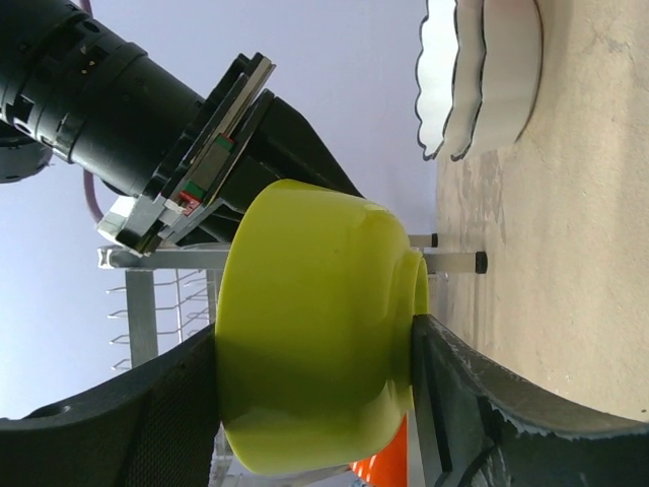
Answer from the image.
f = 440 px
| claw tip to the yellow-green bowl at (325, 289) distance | 0.029 m |
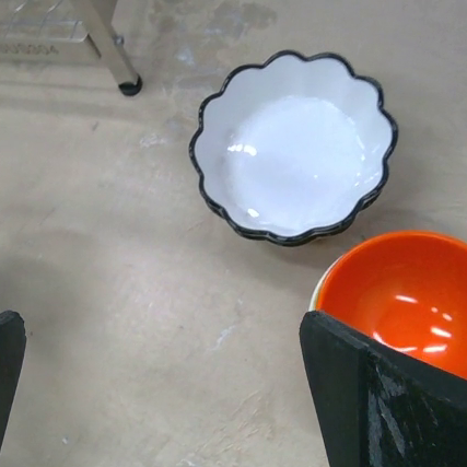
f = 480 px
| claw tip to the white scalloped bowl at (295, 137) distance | 0.271 m |
